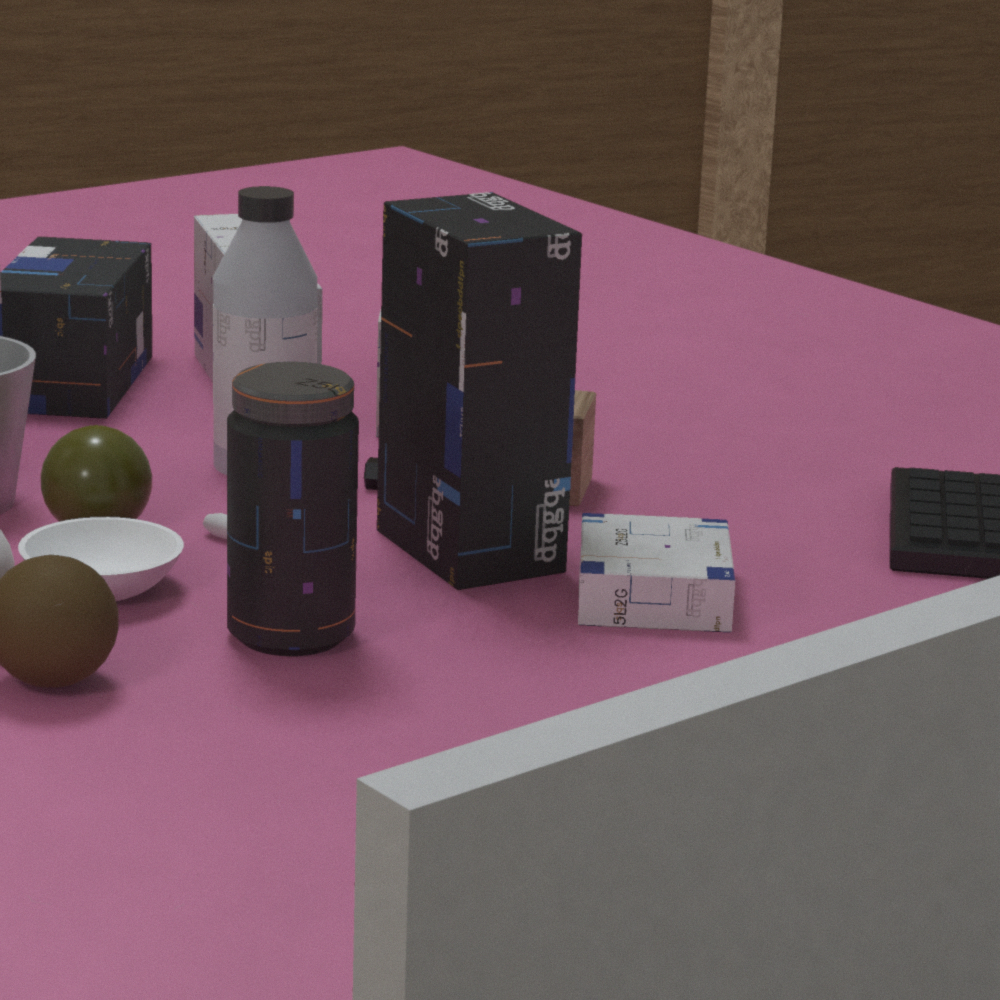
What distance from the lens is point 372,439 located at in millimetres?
1498

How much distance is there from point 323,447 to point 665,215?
3074mm

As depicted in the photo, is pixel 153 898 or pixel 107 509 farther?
pixel 107 509

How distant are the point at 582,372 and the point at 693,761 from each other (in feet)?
3.300

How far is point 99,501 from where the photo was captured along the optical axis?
1.303 m

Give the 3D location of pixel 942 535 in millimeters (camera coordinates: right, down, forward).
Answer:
(228, 18, 1339)

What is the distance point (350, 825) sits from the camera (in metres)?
1.038

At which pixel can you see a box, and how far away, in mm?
(656, 573), 1235 mm

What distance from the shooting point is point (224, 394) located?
141.6cm

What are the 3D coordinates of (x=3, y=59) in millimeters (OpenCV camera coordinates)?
(-692, -614, 3618)

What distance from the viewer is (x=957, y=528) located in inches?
52.88

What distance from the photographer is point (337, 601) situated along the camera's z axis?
1.191 m

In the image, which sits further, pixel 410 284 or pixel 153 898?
pixel 410 284

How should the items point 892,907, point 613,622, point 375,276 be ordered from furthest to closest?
point 375,276
point 613,622
point 892,907

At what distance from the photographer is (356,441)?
1180 mm

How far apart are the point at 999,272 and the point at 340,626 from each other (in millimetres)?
3490

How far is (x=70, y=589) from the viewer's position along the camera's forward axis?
1127 mm

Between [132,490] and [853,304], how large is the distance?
0.679m
